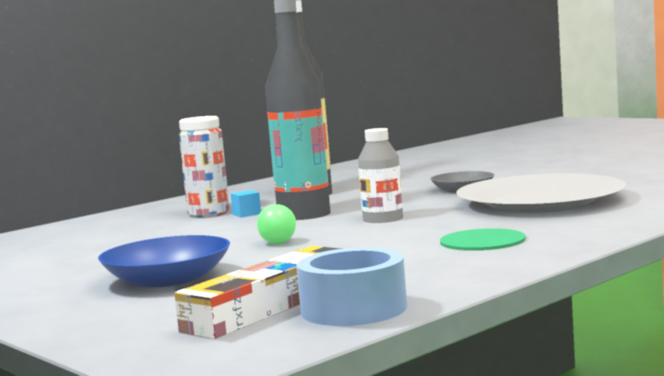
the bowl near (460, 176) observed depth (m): 1.60
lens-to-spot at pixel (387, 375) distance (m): 2.09
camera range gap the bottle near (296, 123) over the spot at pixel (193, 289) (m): 0.47
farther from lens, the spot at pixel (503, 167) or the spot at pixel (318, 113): spot at pixel (503, 167)
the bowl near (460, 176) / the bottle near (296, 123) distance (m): 0.31
